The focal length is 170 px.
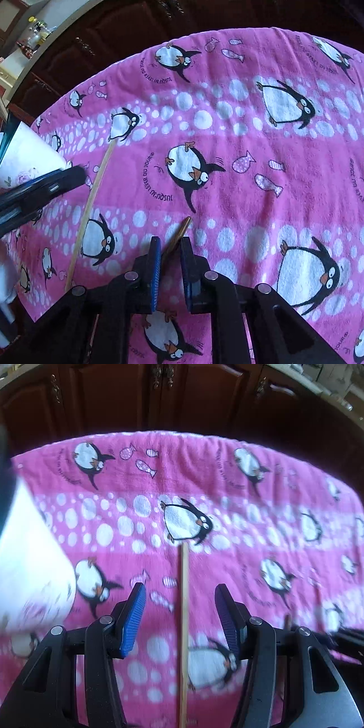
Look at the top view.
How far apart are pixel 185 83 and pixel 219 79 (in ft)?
0.13

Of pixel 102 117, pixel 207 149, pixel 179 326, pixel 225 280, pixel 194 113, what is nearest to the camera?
pixel 225 280

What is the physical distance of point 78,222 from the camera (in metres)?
0.17

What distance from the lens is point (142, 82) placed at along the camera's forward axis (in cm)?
18.9

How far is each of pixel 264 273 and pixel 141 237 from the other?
0.323 ft

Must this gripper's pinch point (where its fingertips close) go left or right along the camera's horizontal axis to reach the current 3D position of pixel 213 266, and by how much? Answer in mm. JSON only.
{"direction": "right", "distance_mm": 32}

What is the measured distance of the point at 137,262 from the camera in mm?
87

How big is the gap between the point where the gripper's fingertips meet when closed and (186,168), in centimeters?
6.6

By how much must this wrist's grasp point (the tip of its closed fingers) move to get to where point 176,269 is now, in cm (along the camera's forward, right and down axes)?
(-1.1, 0.6, 1.4)

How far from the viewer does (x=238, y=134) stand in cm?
14.1

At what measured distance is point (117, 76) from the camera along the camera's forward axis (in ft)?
0.65

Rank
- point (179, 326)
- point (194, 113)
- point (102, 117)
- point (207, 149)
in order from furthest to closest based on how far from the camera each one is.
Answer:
point (102, 117) → point (194, 113) → point (207, 149) → point (179, 326)

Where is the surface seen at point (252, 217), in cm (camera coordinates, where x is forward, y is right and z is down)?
(11.0, 4.9, 2.3)

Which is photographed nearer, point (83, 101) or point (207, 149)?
point (207, 149)

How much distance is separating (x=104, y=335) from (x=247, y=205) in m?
0.11

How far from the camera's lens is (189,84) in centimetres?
17.0

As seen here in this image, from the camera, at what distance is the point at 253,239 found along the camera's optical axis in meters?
0.10

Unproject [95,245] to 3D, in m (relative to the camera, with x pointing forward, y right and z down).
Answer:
(0.149, -0.087, 0.063)

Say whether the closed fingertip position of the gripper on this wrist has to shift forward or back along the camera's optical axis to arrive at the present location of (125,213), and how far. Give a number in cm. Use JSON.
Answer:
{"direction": "forward", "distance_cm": 2.6}

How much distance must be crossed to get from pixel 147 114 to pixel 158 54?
0.08 metres

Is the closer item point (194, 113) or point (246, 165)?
point (246, 165)

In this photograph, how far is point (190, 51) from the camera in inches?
6.15

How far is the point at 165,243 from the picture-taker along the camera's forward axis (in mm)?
125

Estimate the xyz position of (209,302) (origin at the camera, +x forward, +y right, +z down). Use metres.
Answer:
(0.063, 0.014, 0.053)

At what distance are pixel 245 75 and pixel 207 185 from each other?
0.12m

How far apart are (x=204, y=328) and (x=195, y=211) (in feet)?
0.28

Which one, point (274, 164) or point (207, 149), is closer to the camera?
point (274, 164)
